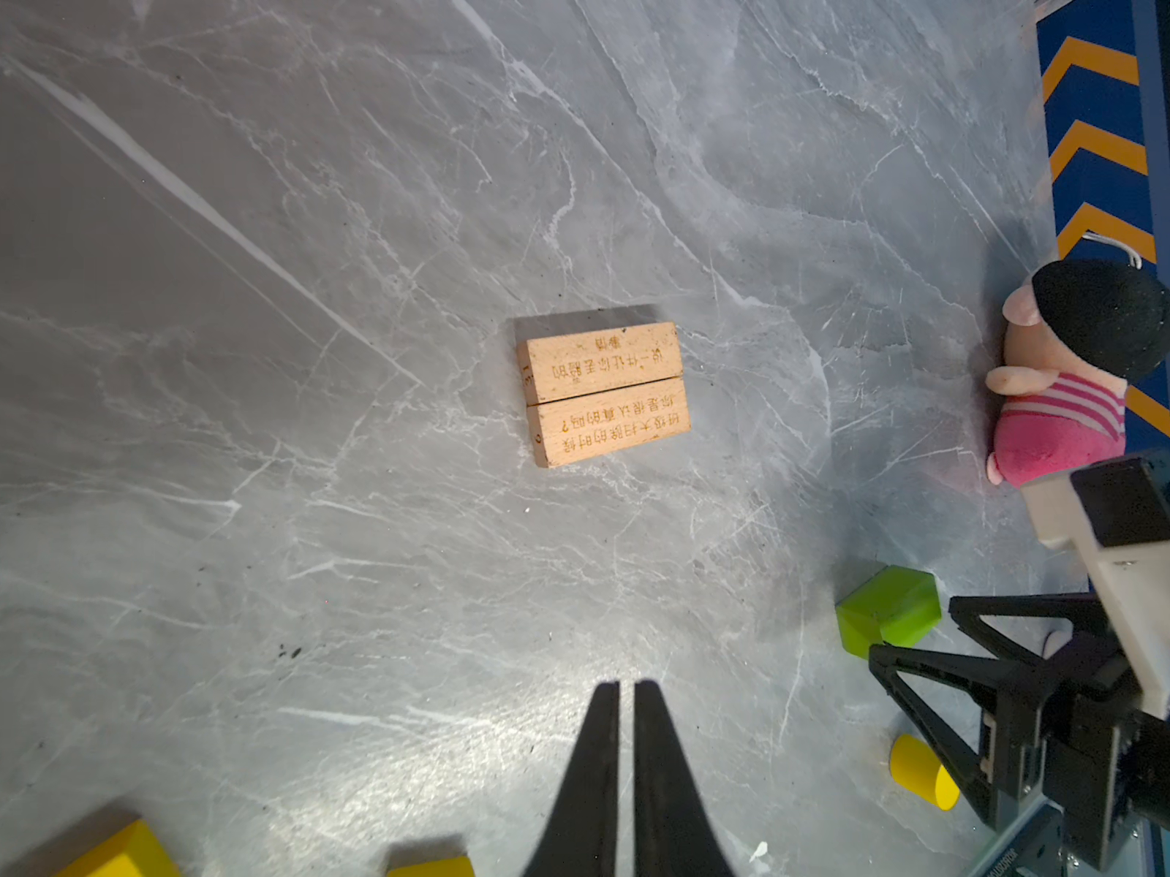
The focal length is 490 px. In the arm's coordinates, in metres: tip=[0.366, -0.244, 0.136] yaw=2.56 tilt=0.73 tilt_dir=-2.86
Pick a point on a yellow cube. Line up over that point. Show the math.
Yellow cube: at (126, 845)
Going straight down, the gripper lands at: (472, 584)
Gap right in the picture ≈ -0.097 m
Gap up in the picture ≈ -0.055 m
Picture right, in the arm's axes = (cos(yaw), sin(yaw)) = (cos(2.56), sin(2.56)) = (-0.836, 0.549)
Picture up, in the arm's axes = (-sin(yaw), cos(yaw)) = (-0.549, -0.836)
Move = gap right × picture right + gap up × picture up = -0.097 × (-0.836, 0.549) + (-0.055) × (-0.549, -0.836) = (0.111, -0.007) m
Goal = tip + move = (0.366, -0.244) + (0.111, -0.007) = (0.477, -0.251) m
Distance to move = √(0.111² + (-0.007)²) = 0.111 m
Lined up already (within 0.02 m)? 0.111 ≥ 0.02, so no
